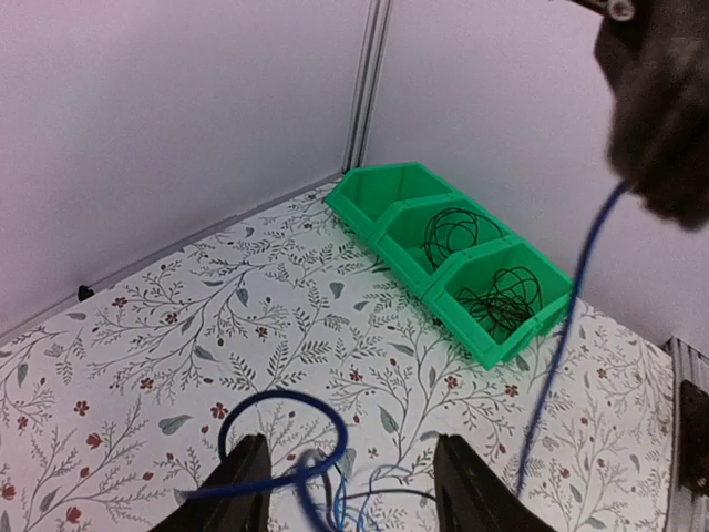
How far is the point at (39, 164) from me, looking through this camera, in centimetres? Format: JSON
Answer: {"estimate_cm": 29.9}
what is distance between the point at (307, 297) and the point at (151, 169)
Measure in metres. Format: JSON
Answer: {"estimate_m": 0.262}
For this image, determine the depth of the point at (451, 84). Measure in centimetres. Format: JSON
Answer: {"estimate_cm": 59.8}
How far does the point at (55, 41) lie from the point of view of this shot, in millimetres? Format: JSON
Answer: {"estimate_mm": 247}
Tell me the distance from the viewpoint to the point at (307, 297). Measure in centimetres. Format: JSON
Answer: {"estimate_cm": 45.8}
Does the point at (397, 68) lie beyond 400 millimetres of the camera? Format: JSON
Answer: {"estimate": true}
